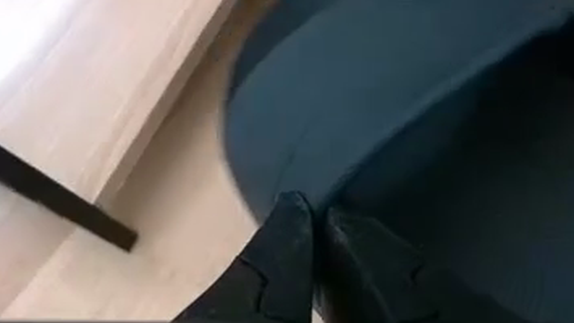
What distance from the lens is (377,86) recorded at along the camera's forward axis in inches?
4.42

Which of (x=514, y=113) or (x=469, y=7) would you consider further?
(x=514, y=113)

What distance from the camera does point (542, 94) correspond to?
0.142 meters

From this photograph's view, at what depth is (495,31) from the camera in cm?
11.4

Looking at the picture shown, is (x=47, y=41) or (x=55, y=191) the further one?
(x=47, y=41)

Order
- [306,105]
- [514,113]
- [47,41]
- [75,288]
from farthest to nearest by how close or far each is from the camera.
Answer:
[47,41], [75,288], [514,113], [306,105]

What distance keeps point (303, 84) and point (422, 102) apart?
31 mm

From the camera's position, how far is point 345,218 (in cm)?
9.2

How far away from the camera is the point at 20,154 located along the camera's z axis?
26.3 cm

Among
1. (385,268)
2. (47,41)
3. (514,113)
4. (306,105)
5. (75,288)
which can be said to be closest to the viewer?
(385,268)

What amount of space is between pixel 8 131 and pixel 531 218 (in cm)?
25.7

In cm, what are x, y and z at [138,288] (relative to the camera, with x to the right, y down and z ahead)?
(-7.5, 6.4, 26.3)

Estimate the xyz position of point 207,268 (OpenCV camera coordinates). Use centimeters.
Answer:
(-3.9, 5.2, 25.9)

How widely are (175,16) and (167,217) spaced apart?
0.111 meters

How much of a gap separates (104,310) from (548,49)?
0.743 feet

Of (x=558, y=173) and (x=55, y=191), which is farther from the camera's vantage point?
(x=55, y=191)

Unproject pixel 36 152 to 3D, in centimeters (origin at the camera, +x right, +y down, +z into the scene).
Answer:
(-13.0, -0.5, 26.2)

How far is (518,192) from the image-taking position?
130mm

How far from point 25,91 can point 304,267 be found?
0.269 metres

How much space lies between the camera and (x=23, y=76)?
0.295m

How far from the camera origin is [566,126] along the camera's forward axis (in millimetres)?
137

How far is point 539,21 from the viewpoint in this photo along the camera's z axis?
113mm

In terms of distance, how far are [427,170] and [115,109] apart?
18.1 centimetres
